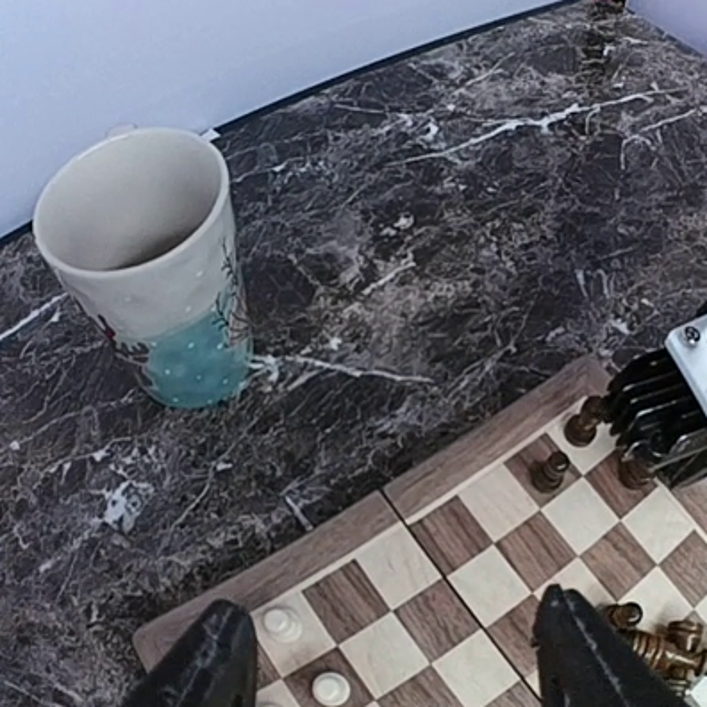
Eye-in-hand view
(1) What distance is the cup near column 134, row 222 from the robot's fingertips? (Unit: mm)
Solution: about 267 millimeters
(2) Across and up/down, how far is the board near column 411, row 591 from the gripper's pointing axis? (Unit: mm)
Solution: right by 10 millimeters, down by 141 millimeters
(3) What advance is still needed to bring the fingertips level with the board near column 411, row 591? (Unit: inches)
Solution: about 4.8 inches
